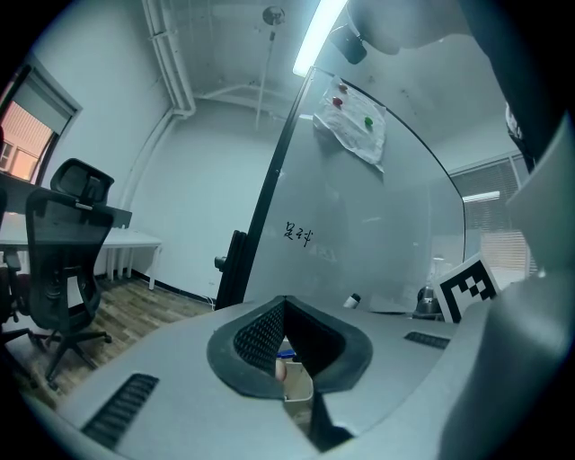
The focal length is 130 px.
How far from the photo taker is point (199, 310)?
1498mm

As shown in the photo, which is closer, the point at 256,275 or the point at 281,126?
the point at 256,275

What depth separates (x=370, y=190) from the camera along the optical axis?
0.262 meters

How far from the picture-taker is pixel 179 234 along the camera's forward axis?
1.609 m

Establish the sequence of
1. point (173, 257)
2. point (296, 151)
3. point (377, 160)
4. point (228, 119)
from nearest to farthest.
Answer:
point (296, 151) < point (377, 160) < point (173, 257) < point (228, 119)

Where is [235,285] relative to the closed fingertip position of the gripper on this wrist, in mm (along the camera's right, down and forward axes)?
(-82, 31, 81)

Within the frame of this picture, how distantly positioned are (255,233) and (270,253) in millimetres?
40

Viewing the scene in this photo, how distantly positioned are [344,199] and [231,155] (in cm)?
209.6

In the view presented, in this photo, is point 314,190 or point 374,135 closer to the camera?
point 314,190

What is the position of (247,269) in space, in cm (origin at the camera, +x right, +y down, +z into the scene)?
(-5.7, 6.0, 20.0)

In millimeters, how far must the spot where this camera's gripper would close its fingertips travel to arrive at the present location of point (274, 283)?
107

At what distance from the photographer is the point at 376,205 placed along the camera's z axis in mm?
263

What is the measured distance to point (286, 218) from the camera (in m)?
0.219

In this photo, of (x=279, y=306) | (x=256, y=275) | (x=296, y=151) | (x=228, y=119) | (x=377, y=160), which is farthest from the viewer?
(x=228, y=119)

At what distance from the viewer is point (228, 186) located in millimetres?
1793

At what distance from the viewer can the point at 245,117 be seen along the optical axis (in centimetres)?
187.6

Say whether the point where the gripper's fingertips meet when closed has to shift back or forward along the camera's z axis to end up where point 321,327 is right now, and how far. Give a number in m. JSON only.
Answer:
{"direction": "back", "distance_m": 0.044}

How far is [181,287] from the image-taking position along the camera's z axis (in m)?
1.584

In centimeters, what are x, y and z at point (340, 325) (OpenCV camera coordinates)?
(3.1, 5.3, 6.3)

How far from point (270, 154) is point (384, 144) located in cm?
198.4

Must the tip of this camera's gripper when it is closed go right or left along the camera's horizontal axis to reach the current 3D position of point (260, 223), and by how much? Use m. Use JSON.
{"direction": "left", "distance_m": 0.046}

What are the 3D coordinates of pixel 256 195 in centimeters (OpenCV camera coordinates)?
(-40.5, -49.3, 188.8)

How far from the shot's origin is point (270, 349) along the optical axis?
3.04 inches

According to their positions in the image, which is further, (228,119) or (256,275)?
(228,119)

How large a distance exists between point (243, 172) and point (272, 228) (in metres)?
1.924

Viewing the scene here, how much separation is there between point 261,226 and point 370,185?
9.81 inches

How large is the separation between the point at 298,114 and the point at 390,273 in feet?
1.357
